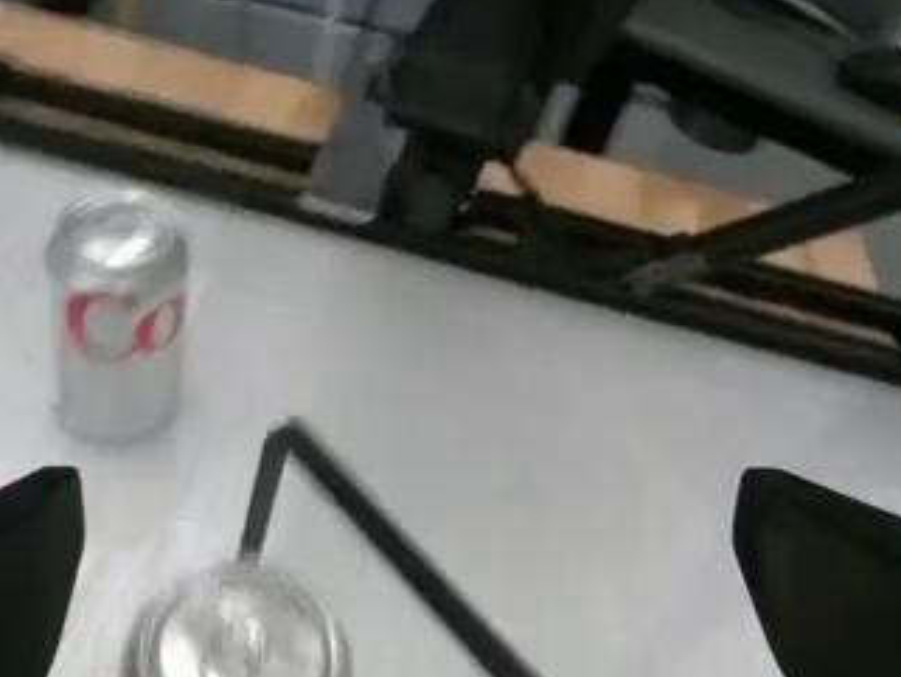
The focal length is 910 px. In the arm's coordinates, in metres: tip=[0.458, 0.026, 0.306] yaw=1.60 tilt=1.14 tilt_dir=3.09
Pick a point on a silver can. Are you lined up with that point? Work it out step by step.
Silver can: at (116, 254)
Going straight down, the gripper lands: below the picture
Offset right in the picture ≈ -0.071 m
Offset up in the picture ≈ 0.248 m
Picture right, in the arm's axes = (cos(yaw), sin(yaw)) = (cos(1.60), sin(1.60)) = (-0.029, 1.000)
Picture up, in the arm's axes = (-sin(yaw), cos(yaw)) = (-1.000, -0.029)
Move = offset right × picture right + offset up × picture up = -0.071 × (-0.029, 1.000) + 0.248 × (-1.000, -0.029) = (-0.246, -0.078) m
Target = tip + move = (0.458, 0.026) + (-0.246, -0.078) = (0.212, -0.052) m
Distance to move = √((-0.246)² + (-0.078)²) = 0.258 m
Lined up (within 0.02 m)? 0.258 ≥ 0.02, so no
